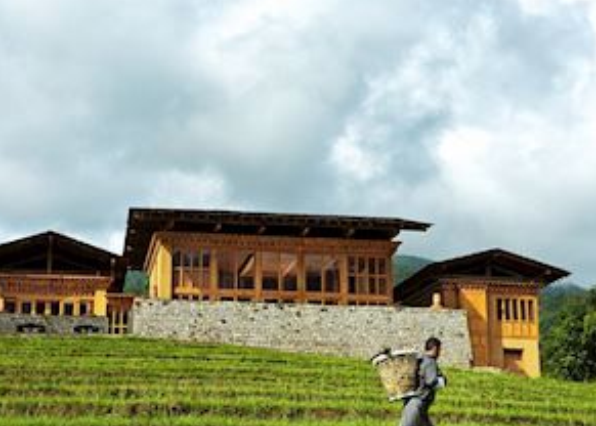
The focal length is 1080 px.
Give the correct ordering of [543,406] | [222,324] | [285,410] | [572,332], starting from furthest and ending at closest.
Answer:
[572,332] > [222,324] > [543,406] > [285,410]

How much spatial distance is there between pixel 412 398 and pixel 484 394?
39.6 ft

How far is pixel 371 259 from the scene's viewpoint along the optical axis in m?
48.4

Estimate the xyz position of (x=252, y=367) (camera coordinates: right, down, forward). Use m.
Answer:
(-1.31, 4.51, 31.46)

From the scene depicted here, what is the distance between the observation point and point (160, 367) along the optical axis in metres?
29.7

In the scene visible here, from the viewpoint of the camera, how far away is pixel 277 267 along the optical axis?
47588mm

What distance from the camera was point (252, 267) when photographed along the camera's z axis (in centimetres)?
4748

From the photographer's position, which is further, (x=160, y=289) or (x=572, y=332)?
(x=572, y=332)

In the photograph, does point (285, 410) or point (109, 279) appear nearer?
point (285, 410)

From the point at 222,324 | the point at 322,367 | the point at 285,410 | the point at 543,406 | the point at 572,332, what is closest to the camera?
the point at 285,410

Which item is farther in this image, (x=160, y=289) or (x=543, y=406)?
(x=160, y=289)

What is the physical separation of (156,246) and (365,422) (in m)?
31.6

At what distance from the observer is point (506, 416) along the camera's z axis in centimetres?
2265

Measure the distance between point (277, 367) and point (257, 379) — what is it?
13.9ft

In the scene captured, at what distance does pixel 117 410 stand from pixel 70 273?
3029cm

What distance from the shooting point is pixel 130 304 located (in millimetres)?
44494

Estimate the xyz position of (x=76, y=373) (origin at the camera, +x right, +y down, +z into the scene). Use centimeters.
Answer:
(-557, 406, 2736)

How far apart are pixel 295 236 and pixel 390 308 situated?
18.4 ft

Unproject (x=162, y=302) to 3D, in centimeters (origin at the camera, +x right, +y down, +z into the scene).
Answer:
(-546, 362, 4381)

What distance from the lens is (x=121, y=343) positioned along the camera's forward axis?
3802cm

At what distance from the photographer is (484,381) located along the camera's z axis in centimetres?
3172

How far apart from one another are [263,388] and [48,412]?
245 inches

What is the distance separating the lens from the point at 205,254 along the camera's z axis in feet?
155
